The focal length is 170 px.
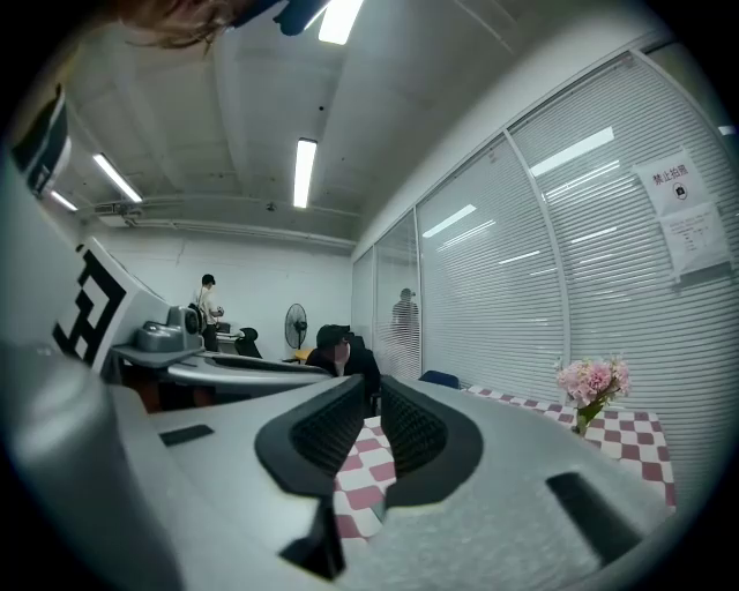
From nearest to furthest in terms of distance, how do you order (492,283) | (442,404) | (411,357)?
(442,404)
(492,283)
(411,357)

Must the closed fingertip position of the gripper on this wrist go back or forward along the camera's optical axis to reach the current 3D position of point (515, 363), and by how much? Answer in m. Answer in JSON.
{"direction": "forward", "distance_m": 0.641}

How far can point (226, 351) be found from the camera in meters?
2.393

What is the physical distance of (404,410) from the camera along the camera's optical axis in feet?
0.259

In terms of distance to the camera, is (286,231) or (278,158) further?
(286,231)

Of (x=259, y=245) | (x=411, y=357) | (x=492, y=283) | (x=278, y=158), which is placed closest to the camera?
(x=492, y=283)

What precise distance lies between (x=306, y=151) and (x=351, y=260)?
252.6 centimetres

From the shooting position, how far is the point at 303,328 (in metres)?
3.020

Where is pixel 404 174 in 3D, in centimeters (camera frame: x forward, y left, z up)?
(200.7, -42.0, 149.9)

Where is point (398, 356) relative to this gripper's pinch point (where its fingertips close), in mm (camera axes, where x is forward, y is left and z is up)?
(1739, -301, -685)

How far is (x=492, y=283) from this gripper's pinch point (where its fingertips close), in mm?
1126

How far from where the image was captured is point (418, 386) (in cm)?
9.0

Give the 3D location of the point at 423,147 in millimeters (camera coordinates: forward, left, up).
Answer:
(1643, -589, 1657)

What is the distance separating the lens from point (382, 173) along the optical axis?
2696 mm

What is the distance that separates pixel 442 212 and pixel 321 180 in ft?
8.727

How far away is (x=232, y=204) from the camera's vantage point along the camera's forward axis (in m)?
2.958

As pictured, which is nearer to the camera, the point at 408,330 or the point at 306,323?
the point at 408,330

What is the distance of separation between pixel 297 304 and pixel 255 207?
92.15 inches

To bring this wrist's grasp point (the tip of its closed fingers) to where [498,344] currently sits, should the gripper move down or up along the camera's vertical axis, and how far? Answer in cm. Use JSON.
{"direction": "down", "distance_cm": 26.8}

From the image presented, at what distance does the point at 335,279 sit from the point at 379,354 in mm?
2007

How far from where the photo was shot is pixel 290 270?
11.129ft

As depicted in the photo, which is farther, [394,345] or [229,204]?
[229,204]

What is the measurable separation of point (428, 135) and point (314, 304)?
3353mm

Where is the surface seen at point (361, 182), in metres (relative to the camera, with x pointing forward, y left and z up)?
(3.041, 0.201, 2.060)

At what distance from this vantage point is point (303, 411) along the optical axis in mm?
61

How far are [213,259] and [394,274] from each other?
3622 millimetres

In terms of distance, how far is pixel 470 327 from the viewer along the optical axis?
3.491ft
